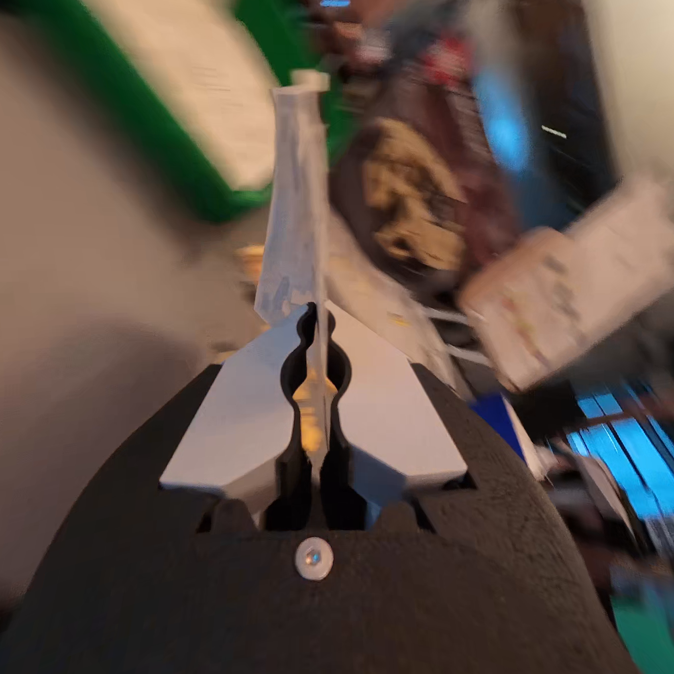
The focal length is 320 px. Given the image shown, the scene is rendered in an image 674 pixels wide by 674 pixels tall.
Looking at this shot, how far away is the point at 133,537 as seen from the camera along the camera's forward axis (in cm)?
5.4

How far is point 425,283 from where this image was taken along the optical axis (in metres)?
0.683

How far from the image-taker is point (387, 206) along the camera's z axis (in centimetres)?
55.1

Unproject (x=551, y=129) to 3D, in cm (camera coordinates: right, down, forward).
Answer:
(232.0, -226.6, 362.0)

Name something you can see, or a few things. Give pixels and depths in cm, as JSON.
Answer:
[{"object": "thin sticker sheet", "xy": [297, 198], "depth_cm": 11.4}]

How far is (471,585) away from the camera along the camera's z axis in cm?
4.8

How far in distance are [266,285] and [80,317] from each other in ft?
0.317

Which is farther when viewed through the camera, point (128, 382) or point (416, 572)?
point (128, 382)

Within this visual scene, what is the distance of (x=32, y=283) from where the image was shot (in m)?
0.138

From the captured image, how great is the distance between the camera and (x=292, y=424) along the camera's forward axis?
0.076m

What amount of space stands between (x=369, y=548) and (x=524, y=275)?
2.429 feet

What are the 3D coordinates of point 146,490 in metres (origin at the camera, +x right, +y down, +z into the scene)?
(-0.037, 0.030, 0.061)

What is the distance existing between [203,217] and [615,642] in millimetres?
290

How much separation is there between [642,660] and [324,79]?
1.854 metres

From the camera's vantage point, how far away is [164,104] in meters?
0.192

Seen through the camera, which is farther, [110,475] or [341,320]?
[341,320]

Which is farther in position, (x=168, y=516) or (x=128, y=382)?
(x=128, y=382)

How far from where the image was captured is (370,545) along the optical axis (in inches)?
2.04
